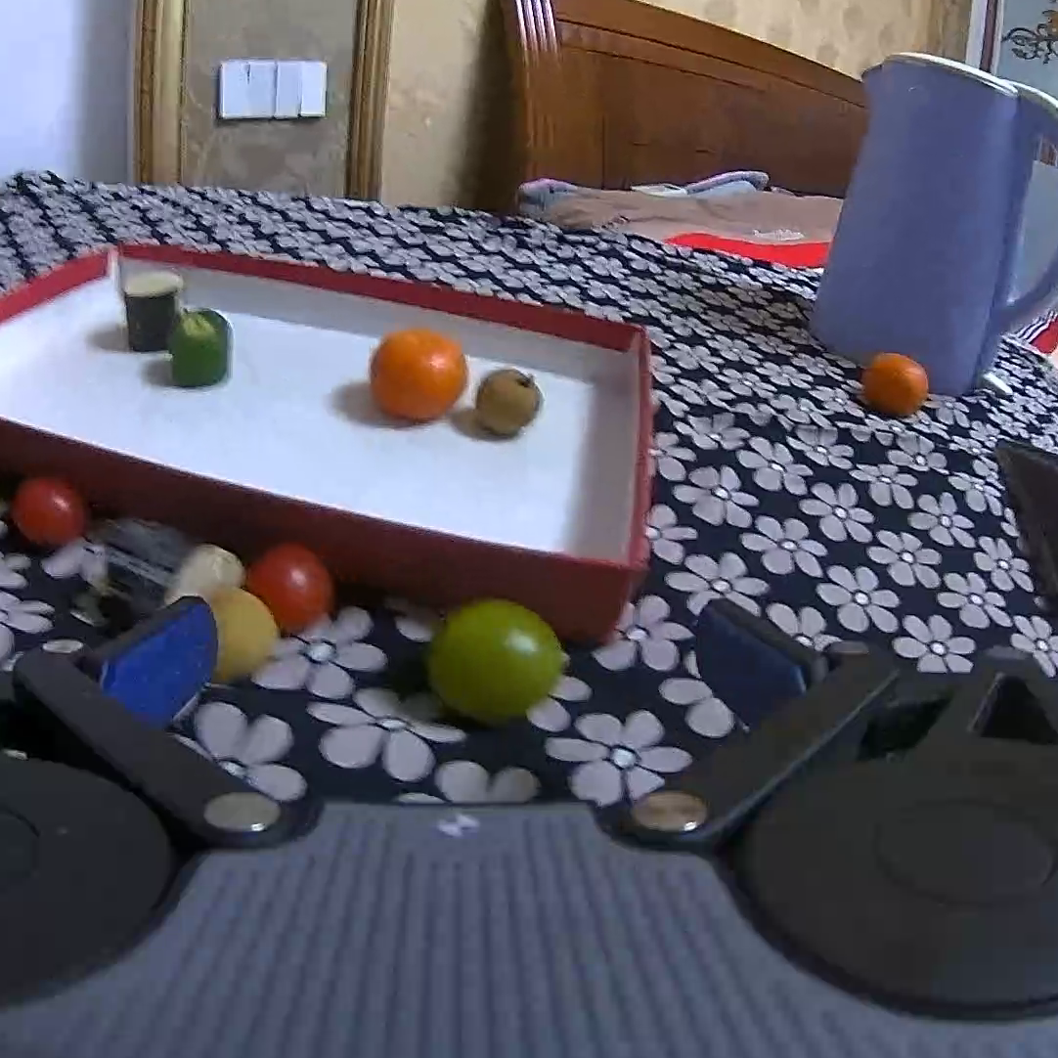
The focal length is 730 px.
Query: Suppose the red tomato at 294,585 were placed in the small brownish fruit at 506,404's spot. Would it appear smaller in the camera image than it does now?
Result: yes
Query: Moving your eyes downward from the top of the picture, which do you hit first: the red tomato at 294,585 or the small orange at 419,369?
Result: the small orange
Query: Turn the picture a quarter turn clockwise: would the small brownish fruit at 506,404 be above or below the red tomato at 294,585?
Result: below
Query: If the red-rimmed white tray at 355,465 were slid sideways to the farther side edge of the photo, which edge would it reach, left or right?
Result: right
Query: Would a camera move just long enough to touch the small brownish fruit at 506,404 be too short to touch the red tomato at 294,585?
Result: no
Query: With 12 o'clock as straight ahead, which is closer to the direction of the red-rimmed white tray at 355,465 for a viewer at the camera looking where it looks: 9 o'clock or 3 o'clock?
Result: 9 o'clock
